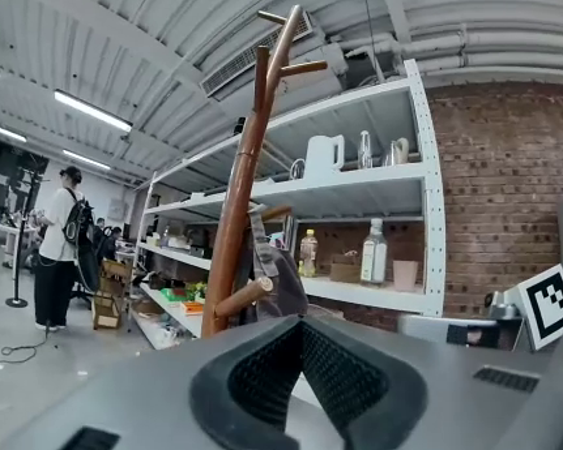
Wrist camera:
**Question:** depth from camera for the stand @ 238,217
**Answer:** 0.244 metres

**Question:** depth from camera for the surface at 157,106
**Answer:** 2.346 metres

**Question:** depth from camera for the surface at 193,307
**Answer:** 1.293 metres

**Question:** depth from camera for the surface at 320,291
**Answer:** 0.661 metres

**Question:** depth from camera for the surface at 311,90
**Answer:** 1.511 metres

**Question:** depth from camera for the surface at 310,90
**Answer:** 1.514 metres

